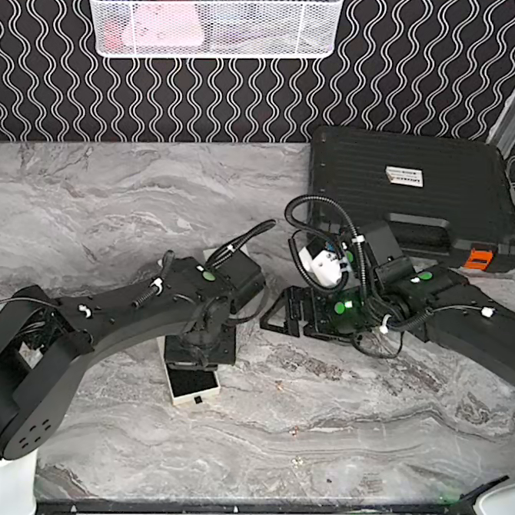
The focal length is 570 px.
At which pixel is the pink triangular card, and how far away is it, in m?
(167, 16), 0.879 m
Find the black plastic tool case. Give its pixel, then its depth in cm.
(459, 199), 105.1 cm
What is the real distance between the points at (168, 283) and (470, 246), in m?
0.616
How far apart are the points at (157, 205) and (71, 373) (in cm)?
67.3
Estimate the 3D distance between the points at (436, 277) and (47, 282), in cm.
65.7
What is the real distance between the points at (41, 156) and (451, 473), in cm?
93.4
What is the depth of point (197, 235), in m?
1.086
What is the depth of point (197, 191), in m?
1.163
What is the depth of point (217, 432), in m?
0.863
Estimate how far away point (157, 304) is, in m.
0.593
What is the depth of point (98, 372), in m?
0.917
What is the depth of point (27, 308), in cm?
50.6
